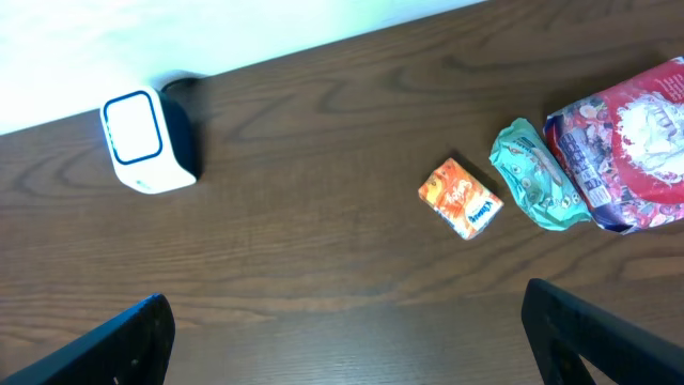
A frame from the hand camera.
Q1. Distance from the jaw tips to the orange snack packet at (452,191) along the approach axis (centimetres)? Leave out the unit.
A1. 25.9

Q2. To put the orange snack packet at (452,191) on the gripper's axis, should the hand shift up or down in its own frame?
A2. down

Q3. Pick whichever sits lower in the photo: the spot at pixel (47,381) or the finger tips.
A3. the spot at pixel (47,381)

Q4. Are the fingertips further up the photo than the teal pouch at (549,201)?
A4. no

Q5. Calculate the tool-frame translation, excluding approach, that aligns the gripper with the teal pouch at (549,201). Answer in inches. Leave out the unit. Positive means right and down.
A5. [7.9, 2.9]

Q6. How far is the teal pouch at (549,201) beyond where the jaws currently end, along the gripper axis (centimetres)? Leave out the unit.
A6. 22.5

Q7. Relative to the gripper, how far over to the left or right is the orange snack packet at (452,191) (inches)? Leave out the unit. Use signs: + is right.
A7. 4.6

